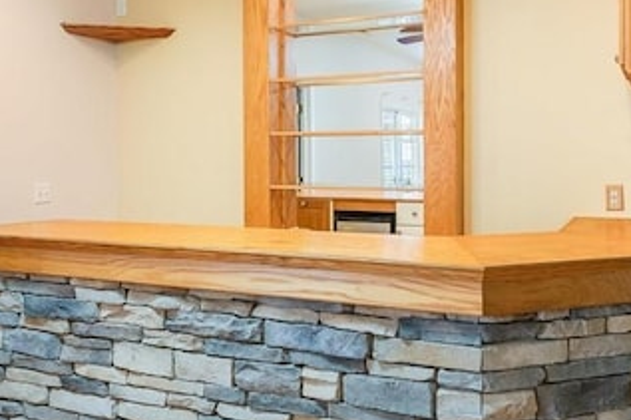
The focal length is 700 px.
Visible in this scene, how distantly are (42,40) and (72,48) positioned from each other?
0.70 ft

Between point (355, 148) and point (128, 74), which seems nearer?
point (128, 74)

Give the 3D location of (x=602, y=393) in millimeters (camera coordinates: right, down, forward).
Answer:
(821, 520, 2069)

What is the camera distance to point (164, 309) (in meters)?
2.37

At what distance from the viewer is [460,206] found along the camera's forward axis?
3.45m

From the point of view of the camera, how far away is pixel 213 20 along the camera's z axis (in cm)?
404

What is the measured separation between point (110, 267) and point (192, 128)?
1.89 metres

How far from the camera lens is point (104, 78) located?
428 cm

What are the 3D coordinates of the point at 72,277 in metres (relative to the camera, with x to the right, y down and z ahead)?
(-0.85, 0.23, 2.50)

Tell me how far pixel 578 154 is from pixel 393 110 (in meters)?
3.31

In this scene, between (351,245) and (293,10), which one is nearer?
(351,245)

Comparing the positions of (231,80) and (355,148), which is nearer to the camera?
(231,80)

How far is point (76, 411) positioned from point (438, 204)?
1.86m

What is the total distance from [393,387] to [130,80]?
296 cm

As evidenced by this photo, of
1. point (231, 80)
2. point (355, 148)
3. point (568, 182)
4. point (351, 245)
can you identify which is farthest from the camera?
point (355, 148)

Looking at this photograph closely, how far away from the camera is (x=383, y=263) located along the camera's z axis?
193 cm

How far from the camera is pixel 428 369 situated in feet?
6.53

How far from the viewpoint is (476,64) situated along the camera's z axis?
3.43m

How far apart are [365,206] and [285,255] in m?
2.77

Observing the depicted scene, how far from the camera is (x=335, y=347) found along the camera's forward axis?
83.1 inches

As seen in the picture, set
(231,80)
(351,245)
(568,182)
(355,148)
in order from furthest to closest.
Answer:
(355,148) → (231,80) → (568,182) → (351,245)

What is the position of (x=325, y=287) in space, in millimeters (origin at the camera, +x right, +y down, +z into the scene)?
(28, 219, 2048)

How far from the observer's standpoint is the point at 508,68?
337cm
